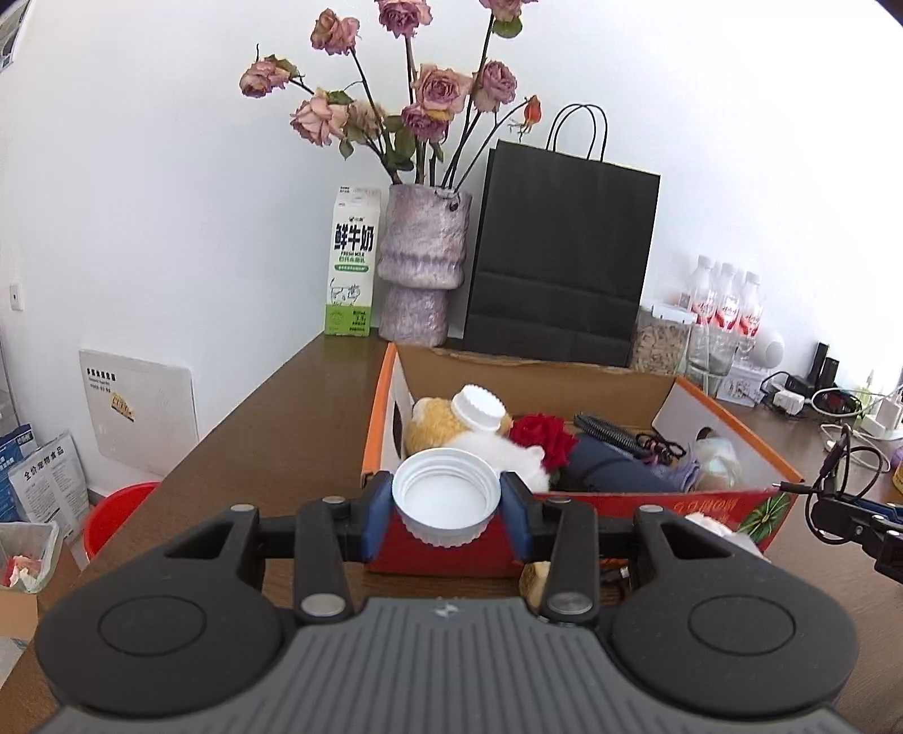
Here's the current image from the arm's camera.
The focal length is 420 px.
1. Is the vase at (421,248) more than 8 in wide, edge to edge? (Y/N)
N.
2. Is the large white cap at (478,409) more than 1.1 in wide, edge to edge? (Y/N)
Y.
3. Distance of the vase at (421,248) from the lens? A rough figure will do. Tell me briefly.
About 23 in from the camera.
